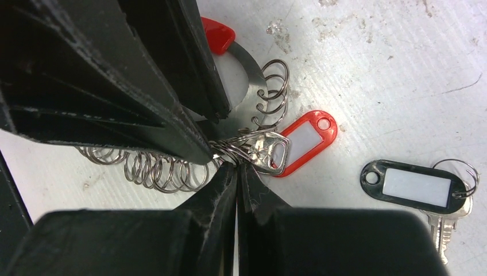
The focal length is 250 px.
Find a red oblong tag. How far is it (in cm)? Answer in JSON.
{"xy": [312, 132], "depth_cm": 14.3}
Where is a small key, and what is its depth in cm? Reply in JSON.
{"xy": [441, 222], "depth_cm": 12.8}
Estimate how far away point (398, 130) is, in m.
0.13
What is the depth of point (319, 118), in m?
0.14
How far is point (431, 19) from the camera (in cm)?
12.9
